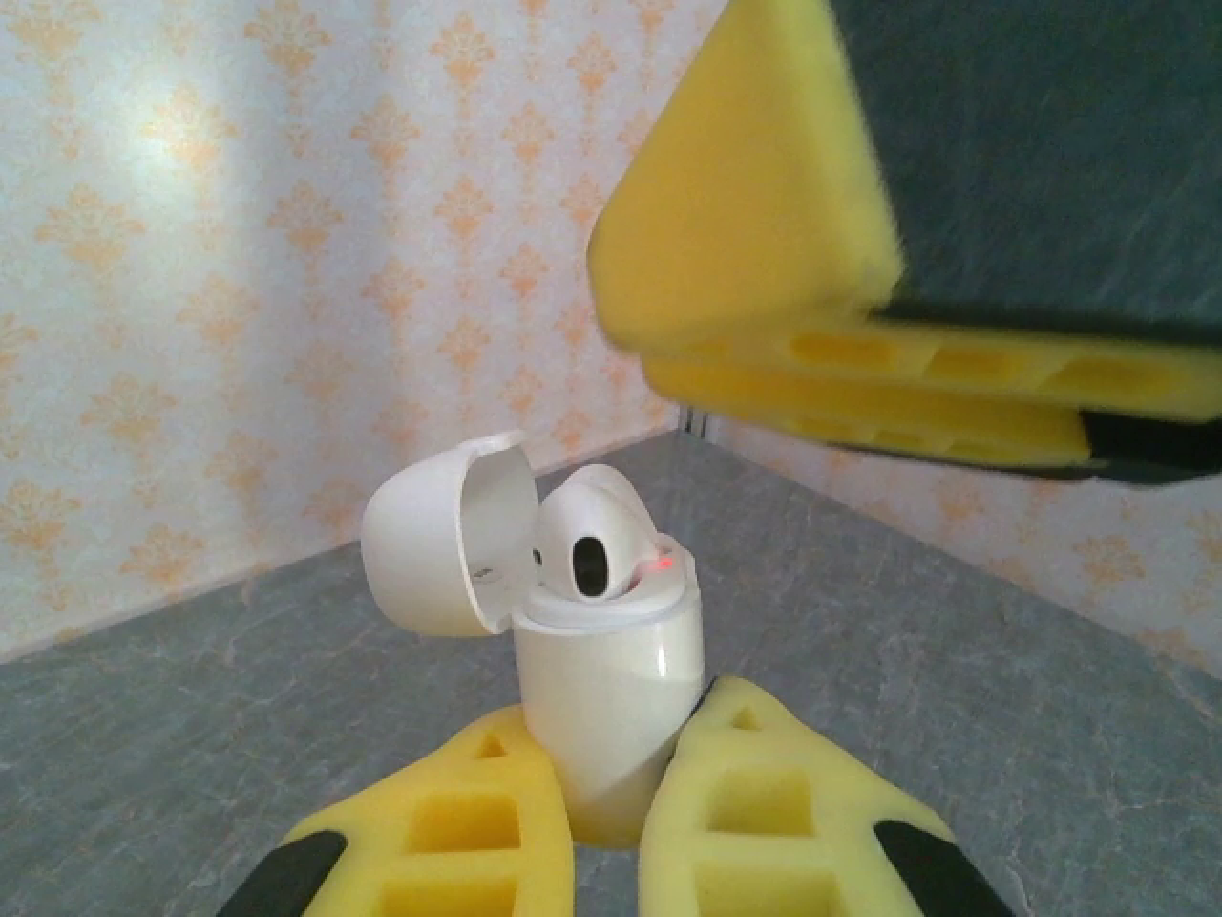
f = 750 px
I'm curious how wide the earbud is. (Unit: inches)

0.5 in

What is the depth value of the lid? (Unit: inches)

2.9 in

